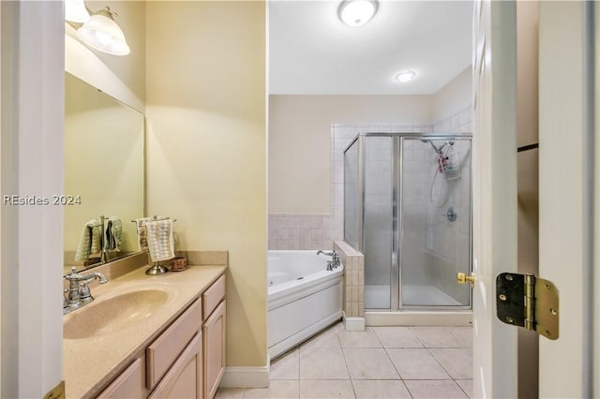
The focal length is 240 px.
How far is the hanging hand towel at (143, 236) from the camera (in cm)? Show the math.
Edge pixels: (139, 218), (147, 251)
True span ≈ 20.4 cm
Span in the image = √((147 − 139)² + (251 − 218)²) = 34 px
Distance from the camera = focal length × true span / span in the image = 240 × 20.4 / 34 = 144.0 cm
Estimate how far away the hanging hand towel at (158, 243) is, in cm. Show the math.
Edge pixels: (159, 219), (162, 261)
True span ≈ 25.0 cm
Span in the image = √((162 − 159)² + (261 − 219)²) = 42 px
Distance from the camera = focal length × true span / span in the image = 240 × 25.0 / 42 = 142.9 cm
